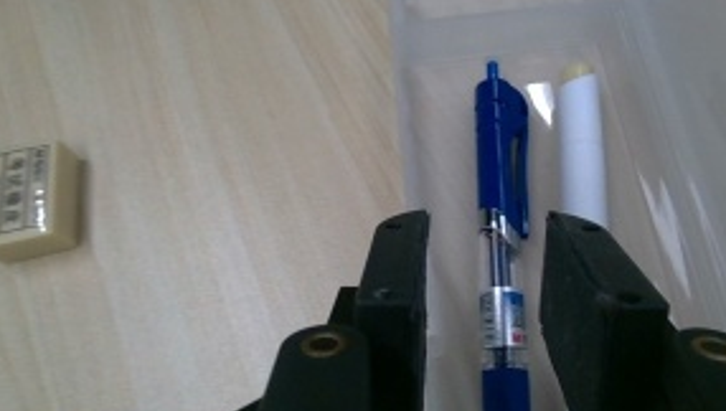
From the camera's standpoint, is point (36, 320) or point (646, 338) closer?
point (646, 338)

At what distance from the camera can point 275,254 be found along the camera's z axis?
0.542 feet

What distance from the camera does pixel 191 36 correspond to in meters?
0.205

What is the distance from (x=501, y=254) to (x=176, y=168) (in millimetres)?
106

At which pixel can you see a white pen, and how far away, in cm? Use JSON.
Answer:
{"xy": [585, 150], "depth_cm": 14.9}

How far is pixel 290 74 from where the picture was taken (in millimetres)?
192

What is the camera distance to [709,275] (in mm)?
141

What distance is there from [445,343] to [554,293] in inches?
2.43

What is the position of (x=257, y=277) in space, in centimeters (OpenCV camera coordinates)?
(-3.0, 2.1, 16.3)

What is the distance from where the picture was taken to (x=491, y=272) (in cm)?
14.4

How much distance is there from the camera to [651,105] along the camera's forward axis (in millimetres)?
166

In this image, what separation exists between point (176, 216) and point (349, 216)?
5.3cm

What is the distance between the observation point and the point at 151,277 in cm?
16.9

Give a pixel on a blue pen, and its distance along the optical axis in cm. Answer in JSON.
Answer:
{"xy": [503, 140], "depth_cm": 15.7}

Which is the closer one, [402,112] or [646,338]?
[646,338]

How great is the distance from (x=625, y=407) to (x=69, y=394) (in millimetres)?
146

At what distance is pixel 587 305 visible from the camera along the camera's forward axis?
0.242 ft

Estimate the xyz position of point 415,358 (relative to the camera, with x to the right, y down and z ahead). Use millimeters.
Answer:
(7, 21, 73)

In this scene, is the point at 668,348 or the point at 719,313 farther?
the point at 719,313
